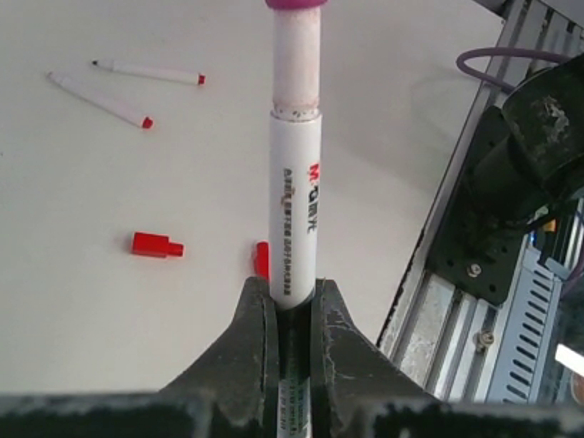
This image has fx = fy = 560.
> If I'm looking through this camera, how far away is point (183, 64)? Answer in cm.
46.0 cm
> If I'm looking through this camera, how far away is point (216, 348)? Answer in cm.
9.7 cm
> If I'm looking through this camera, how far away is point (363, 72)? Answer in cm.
51.7 cm
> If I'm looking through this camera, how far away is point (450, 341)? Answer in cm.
41.5 cm
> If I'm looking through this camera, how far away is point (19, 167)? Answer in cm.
37.9 cm
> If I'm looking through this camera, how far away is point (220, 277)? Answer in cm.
38.6 cm
